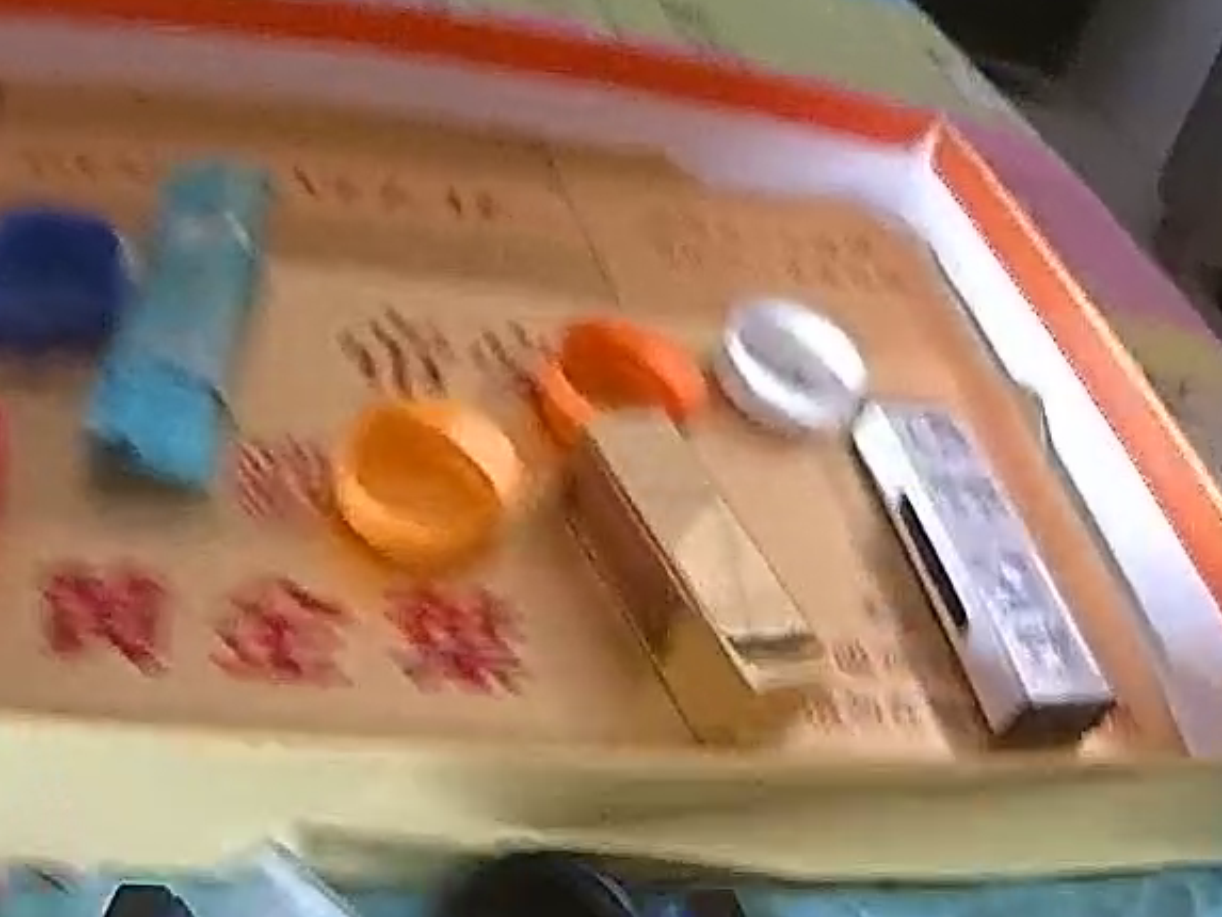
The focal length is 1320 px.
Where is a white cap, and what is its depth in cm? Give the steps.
Pixel: (794, 369)
Edges: (722, 335), (863, 406)
Span in pixels = sqrt((863 - 722)^2 + (406 - 335)^2) = 158 px
Actual span: about 3.3 cm
Depth = focal length * actual span / span in pixels = 1320 * 3.3 / 158 = 27.6 cm
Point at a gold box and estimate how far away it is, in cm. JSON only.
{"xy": [698, 581], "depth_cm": 20.7}
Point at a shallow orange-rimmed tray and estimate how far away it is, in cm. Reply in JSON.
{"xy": [372, 809], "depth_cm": 16.2}
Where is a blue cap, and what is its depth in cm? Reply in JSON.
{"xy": [39, 274], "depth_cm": 23.0}
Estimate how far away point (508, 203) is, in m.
0.313
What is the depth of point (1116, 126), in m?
2.143
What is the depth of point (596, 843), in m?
0.173
